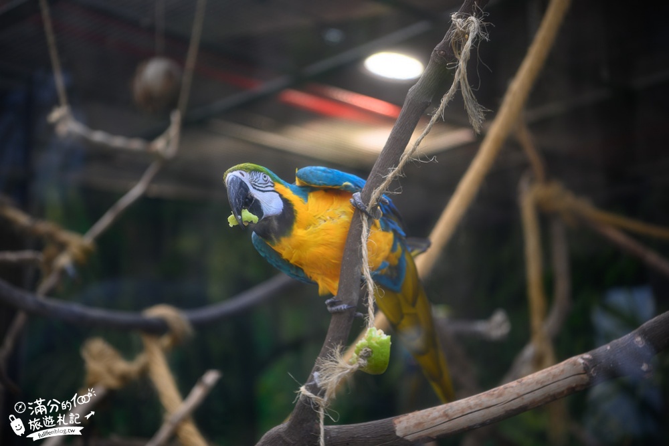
**Question:** How far from the camera would you say the blue and gold macaw is in m? Digits only.
**Answer:** 1.37

**Question:** How far is the bright white lamp from where the picture was taken in m? Digits only.
**Answer:** 2.44

**Question:** Report the depth value at the green vegetable piece on branch seen at x=372, y=352. (in m) Digits only.
**Answer:** 1.20

**Question:** Point x=366, y=349 — depth in m? Digits only.
**Answer:** 1.20

